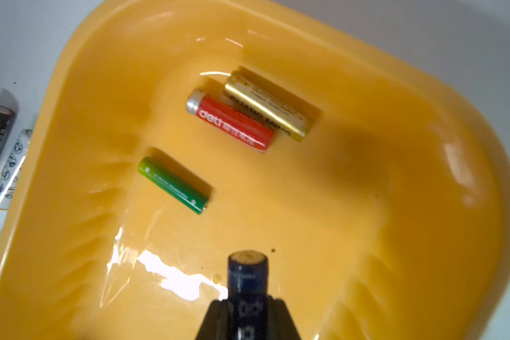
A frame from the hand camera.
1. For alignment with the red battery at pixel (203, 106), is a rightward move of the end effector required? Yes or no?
No.
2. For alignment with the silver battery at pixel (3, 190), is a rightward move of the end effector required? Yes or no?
No.
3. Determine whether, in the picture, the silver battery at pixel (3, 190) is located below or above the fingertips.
Above.
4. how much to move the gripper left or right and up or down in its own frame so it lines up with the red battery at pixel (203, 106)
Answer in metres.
0.021 metres to the left and 0.046 metres up.
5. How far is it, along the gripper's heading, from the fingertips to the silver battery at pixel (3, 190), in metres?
Around 0.081 metres.
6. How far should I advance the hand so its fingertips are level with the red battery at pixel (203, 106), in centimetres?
Around 7.5 centimetres.
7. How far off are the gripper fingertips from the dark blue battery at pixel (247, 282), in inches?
Around 0.9 inches.
